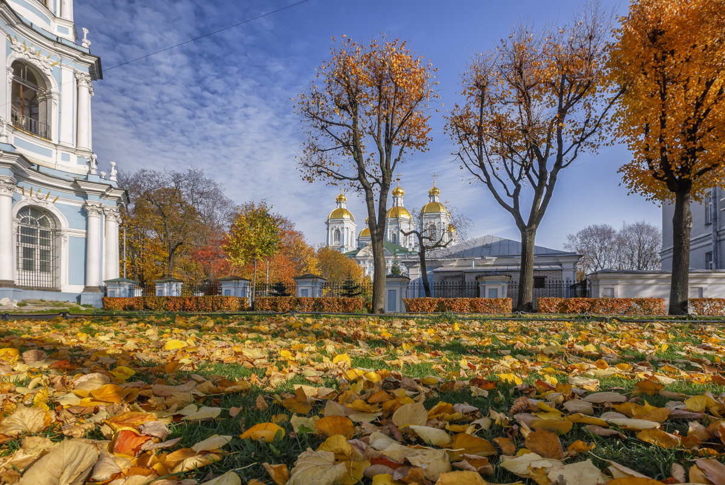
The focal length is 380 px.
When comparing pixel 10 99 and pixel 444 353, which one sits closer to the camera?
pixel 444 353

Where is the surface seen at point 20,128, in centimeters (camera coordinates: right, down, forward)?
(-1459, -484, 1623)

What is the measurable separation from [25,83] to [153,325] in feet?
61.7

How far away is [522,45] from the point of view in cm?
1297

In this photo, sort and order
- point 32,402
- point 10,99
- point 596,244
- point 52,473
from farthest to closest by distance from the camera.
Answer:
point 596,244
point 10,99
point 32,402
point 52,473

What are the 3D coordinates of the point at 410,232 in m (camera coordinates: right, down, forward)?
(2.20, -0.44, 17.44)

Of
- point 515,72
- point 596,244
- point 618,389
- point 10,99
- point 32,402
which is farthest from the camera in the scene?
point 596,244

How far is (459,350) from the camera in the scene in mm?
3658

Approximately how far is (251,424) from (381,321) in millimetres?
5513

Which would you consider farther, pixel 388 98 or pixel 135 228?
pixel 135 228

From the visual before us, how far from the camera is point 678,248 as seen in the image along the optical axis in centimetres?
1080

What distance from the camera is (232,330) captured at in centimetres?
520

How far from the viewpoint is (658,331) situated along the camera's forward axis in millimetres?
5344

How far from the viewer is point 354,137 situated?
13.6m

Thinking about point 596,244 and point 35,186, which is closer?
point 35,186

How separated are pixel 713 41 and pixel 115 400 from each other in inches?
580

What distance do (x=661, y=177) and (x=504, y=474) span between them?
13515 millimetres

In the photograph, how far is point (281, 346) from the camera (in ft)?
12.0

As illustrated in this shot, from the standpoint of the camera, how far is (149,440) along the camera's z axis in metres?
1.33

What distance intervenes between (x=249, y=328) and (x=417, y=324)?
2854 millimetres

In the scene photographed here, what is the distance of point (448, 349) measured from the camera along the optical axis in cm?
373

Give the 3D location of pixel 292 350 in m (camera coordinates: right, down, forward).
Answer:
(-0.62, 0.97, 3.40)

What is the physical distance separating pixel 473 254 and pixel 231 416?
90.0 ft
